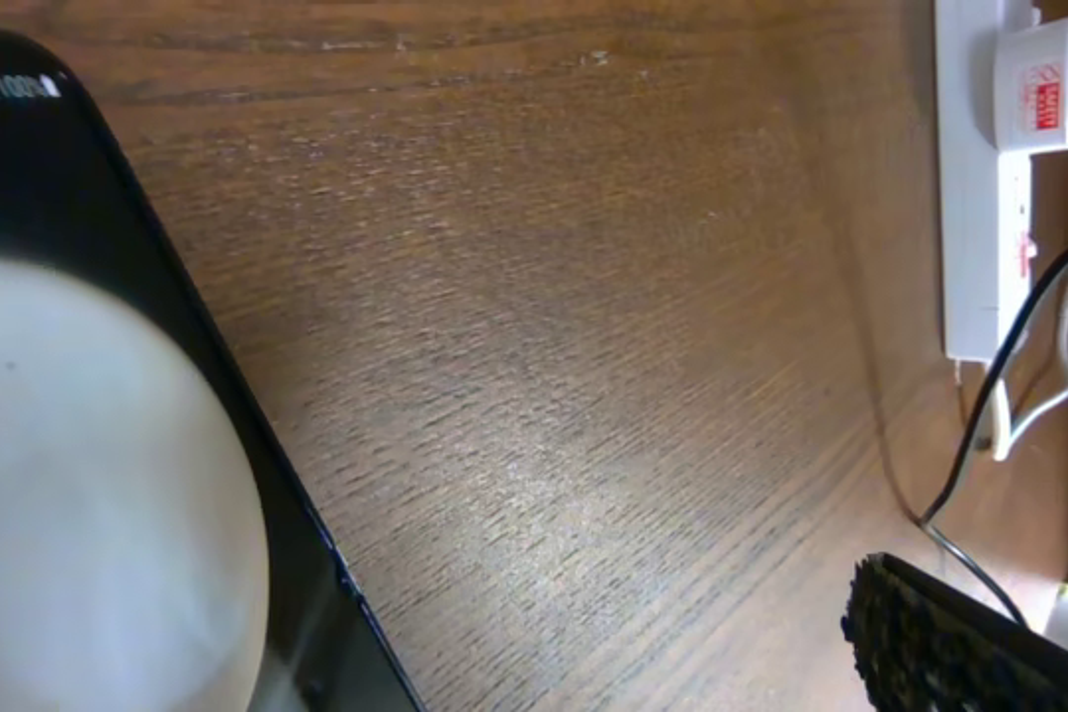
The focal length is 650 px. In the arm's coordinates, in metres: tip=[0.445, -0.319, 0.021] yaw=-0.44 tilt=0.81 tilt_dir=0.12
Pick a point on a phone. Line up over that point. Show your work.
Phone: pixel (48, 495)
Going straight down, the gripper lands at: (429, 524)
Gap right in the image ≈ -0.057 m
Gap up in the image ≈ 0.018 m
Image right, in the arm's axes = (cos(yaw), sin(yaw)) = (cos(-0.44), sin(-0.44)) = (0.905, -0.426)
Image up, in the arm's axes = (-sin(yaw), cos(yaw)) = (0.426, 0.905)
Move = gap right * image right + gap up * image up = -0.057 * (0.905, -0.426) + 0.018 * (0.426, 0.905) = (-0.044, 0.041) m
Target = tip + move = (0.445, -0.319) + (-0.044, 0.041) = (0.401, -0.278) m
Distance to move = sqrt((-0.044)^2 + 0.041^2) = 0.060 m
Already lined up (within 0.02 m)? 0.060 >= 0.02, so no
